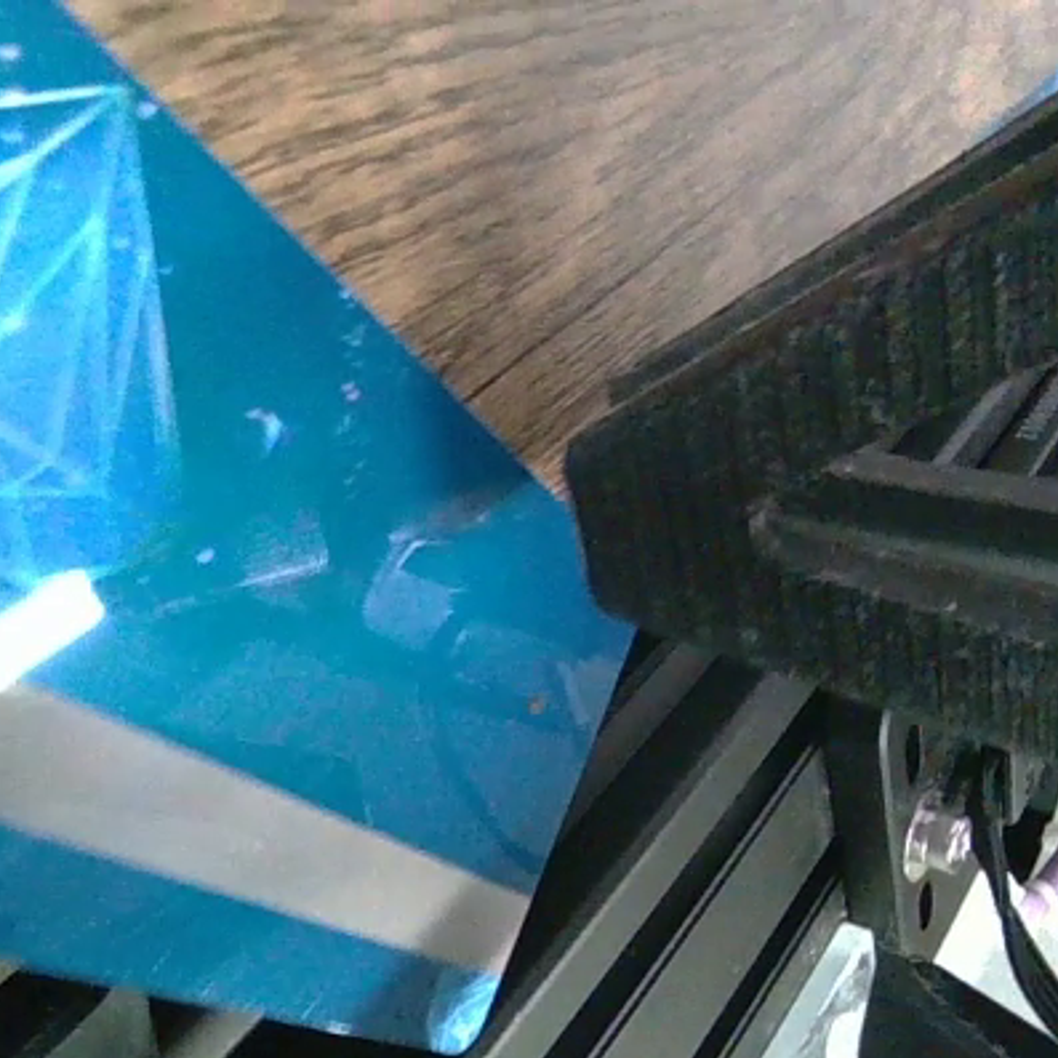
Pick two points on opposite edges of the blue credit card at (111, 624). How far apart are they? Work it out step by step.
Physical size ≈ 5.6 cm
Edge pixels: (38, 968), (212, 158)
Size in pixels = √((212 - 38)² + (968 - 158)²) = 828 px
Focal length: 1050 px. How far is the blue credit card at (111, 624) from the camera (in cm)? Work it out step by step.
Depth = focal length × physical size / size in pixels = 1050 × 5.6 / 828 = 7.1 cm
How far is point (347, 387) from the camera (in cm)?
8.2
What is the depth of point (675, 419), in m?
0.073
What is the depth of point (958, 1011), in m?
0.079
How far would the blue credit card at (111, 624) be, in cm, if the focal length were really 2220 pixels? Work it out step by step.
Depth = focal length × physical size / size in pixels = 2220 × 5.6 / 828 = 15.0 cm
